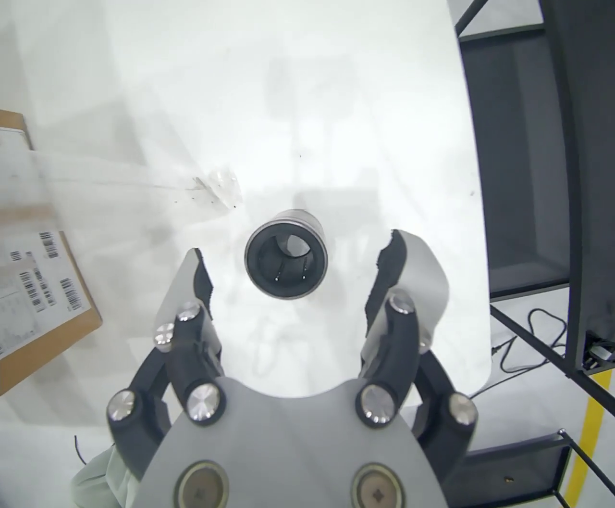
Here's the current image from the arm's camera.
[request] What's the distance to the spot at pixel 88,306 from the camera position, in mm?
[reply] 238
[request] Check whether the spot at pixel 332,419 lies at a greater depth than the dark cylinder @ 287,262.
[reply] No
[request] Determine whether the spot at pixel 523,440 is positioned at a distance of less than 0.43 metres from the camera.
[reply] No
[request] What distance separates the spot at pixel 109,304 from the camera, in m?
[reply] 0.242
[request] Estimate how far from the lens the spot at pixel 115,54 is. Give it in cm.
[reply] 18.2
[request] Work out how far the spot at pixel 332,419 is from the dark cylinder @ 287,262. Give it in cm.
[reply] 13.8
